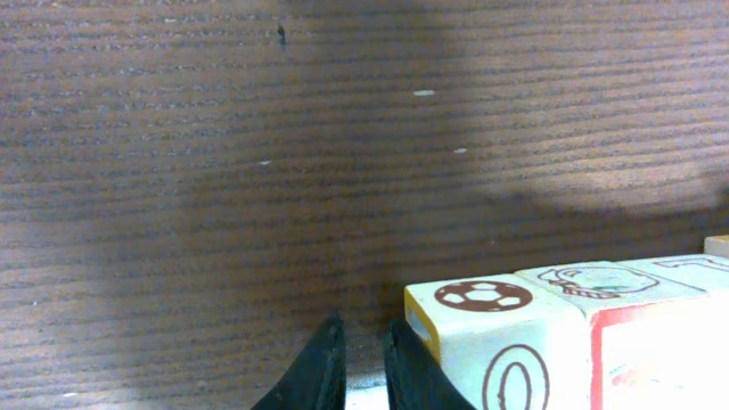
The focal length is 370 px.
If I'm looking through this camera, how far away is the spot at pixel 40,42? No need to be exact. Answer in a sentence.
It's about 84mm away.
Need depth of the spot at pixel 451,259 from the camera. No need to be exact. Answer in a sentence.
The depth is 100mm.
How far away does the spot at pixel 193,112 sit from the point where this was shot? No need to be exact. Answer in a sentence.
It's roughly 89mm from the lens.
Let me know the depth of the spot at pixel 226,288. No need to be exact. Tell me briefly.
93mm.
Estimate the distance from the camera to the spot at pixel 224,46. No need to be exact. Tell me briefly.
About 89mm.
